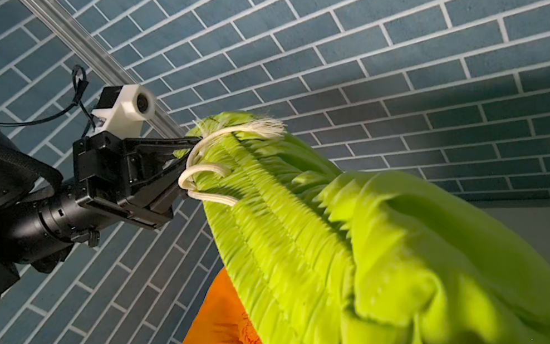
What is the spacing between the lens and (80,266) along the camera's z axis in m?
0.86

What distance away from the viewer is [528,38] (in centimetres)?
39.5

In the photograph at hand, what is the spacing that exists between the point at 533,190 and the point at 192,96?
699mm

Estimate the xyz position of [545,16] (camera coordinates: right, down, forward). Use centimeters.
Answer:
(31.4, -16.9, 36.6)

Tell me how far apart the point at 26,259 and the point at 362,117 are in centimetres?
47.4

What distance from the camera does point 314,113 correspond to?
0.71 metres

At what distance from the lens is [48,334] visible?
32.44 inches

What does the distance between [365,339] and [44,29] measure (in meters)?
0.93

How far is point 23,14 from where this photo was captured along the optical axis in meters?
0.82

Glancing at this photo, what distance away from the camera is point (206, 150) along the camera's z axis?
0.35 meters

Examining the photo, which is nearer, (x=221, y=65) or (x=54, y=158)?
(x=221, y=65)

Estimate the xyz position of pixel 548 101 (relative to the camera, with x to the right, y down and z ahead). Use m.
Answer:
(0.373, -0.088, 0.439)

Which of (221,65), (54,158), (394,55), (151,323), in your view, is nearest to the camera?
(394,55)

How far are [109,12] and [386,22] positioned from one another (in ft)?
1.78

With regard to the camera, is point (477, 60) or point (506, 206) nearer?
point (477, 60)

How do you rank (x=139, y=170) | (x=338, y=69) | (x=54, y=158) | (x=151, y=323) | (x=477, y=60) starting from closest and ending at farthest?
(x=139, y=170) → (x=477, y=60) → (x=338, y=69) → (x=54, y=158) → (x=151, y=323)

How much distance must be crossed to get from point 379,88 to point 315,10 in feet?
0.51

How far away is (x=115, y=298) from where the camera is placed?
0.90 metres

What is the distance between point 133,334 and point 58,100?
475 millimetres

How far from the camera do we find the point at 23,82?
818 mm

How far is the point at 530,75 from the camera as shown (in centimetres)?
42.8

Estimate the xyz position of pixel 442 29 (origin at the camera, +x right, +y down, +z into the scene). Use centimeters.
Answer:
(22.1, -17.7, 45.1)
